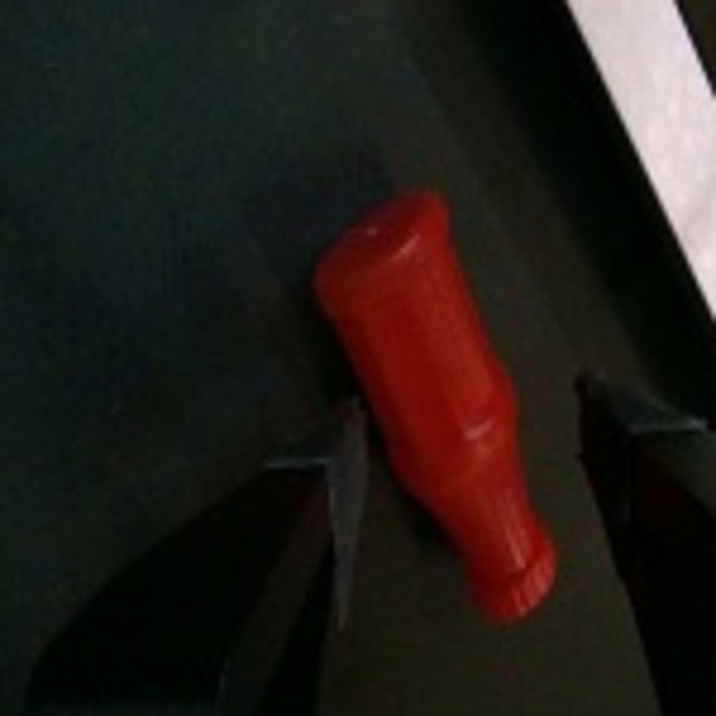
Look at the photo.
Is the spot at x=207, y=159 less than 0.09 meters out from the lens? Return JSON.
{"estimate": false}

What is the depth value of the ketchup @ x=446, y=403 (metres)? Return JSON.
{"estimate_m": 0.142}

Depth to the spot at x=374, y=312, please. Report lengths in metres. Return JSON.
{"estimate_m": 0.138}

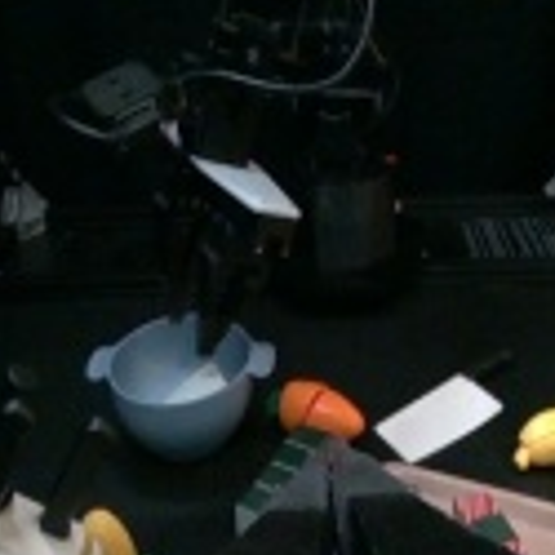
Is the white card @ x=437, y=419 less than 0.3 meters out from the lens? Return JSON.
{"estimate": false}

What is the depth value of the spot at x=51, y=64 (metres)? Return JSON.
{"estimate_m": 0.912}

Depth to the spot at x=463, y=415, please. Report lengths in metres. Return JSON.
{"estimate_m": 0.543}

